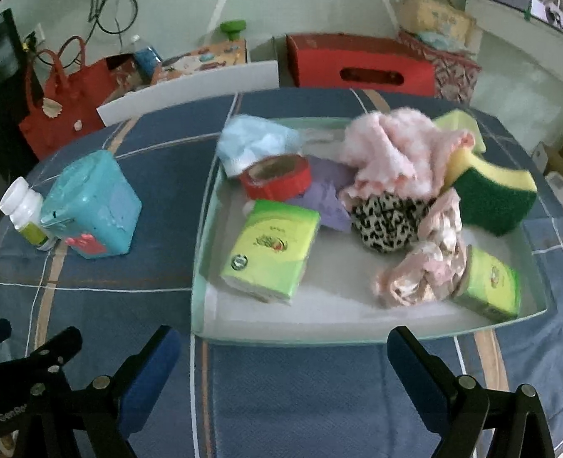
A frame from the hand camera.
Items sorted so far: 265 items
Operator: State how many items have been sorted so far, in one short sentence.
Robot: 265 items have been sorted so far.
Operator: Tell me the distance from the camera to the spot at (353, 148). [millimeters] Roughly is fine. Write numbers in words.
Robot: two hundred two millimetres
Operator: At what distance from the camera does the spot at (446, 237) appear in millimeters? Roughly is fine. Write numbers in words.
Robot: one hundred forty-nine millimetres
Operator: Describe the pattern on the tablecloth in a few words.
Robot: Thin light lines and tan stripes
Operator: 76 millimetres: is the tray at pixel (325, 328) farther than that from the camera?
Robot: yep
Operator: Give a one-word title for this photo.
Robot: Tabletop
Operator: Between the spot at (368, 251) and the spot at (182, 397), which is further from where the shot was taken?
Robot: the spot at (368, 251)
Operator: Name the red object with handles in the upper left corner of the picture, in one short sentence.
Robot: It is a red handbag.
